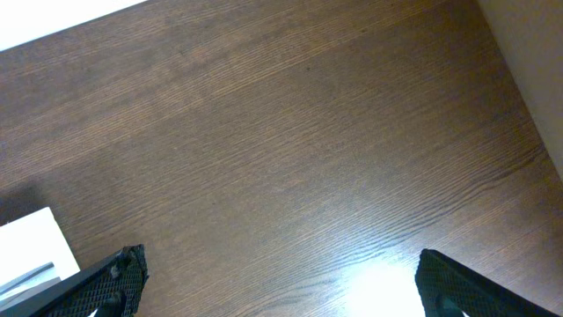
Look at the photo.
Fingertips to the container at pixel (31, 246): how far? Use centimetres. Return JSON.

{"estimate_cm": 35.0}

